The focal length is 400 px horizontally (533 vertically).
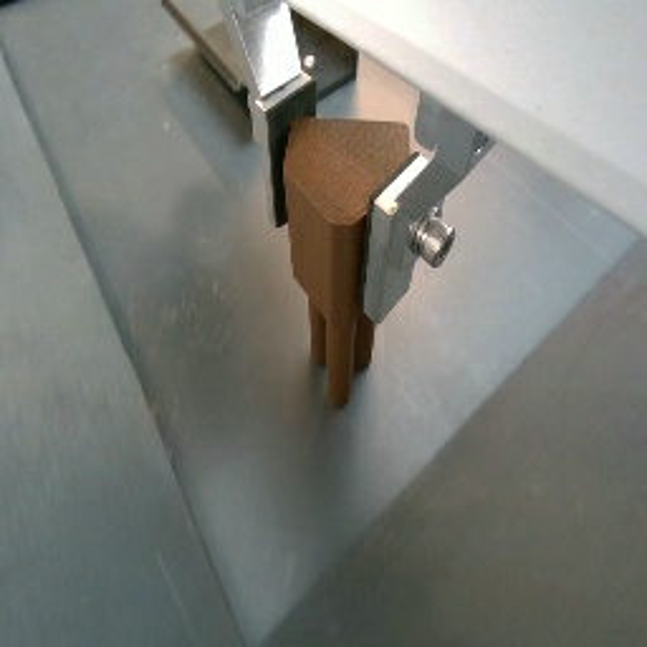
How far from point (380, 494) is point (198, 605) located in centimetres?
8.3

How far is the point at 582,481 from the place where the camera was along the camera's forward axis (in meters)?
0.126

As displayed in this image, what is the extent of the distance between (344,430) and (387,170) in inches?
4.16

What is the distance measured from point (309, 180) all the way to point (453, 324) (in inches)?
5.10

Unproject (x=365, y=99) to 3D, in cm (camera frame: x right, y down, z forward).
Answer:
(3.8, -13.1, 30.5)

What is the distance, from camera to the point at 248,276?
23.6cm

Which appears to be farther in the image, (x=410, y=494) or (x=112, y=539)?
(x=410, y=494)

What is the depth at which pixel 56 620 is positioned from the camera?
4.64 inches

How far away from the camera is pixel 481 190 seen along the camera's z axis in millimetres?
260

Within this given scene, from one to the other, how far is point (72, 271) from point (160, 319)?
51mm

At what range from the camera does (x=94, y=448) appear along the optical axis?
160 mm

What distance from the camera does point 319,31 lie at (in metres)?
0.333

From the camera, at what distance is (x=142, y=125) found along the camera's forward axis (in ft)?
0.990

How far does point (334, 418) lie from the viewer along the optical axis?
196 mm

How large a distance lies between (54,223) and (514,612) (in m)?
0.266

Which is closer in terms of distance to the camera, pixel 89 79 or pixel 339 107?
pixel 339 107

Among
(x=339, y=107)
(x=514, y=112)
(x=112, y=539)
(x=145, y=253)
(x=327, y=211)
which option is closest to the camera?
(x=514, y=112)

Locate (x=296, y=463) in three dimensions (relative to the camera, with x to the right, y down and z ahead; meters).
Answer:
(-0.009, 0.050, 0.187)

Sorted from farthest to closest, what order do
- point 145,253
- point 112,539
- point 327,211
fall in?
point 145,253
point 112,539
point 327,211

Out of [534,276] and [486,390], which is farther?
[534,276]

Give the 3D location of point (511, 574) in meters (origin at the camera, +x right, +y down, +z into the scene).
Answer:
(0.058, 0.056, 0.115)

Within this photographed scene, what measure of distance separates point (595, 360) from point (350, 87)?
0.231m

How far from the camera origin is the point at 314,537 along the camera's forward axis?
173 millimetres
